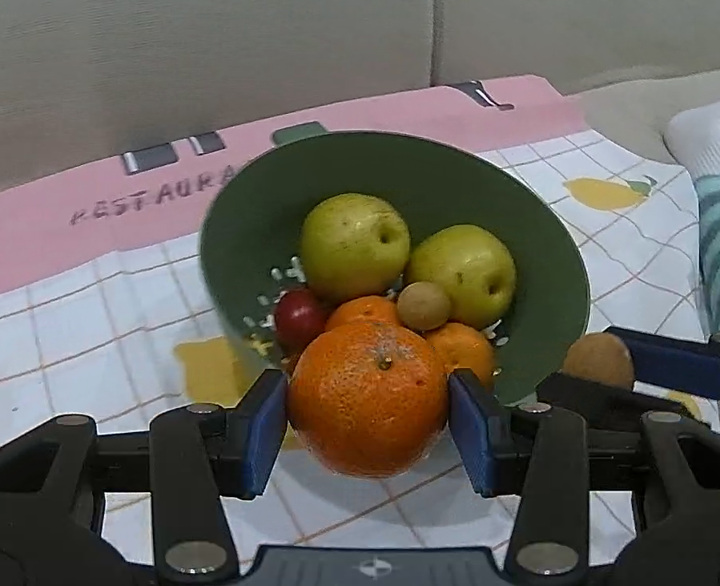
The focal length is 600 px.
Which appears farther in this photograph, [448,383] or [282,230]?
[282,230]

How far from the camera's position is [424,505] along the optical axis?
0.936 feet

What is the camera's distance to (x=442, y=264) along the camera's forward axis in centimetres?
32.1

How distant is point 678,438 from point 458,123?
18.07 inches

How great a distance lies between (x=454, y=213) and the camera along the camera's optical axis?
369 millimetres

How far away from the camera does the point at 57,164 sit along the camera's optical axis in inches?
16.97

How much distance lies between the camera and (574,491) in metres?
0.075

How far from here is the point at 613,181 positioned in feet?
1.583

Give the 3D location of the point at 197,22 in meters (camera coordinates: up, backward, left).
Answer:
(0.215, -0.433, 0.133)

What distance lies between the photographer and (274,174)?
0.328m

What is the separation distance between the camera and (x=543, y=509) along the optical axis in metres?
0.073

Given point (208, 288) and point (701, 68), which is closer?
point (208, 288)

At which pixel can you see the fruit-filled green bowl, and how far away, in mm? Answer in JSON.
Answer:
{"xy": [546, 234], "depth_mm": 327}

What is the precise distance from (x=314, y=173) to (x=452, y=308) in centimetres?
11.4

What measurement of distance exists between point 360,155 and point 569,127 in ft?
0.935

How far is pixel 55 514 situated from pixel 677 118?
64.8 cm

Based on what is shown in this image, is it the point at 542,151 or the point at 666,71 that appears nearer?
the point at 542,151

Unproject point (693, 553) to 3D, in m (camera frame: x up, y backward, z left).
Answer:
(-0.031, -0.057, -0.038)
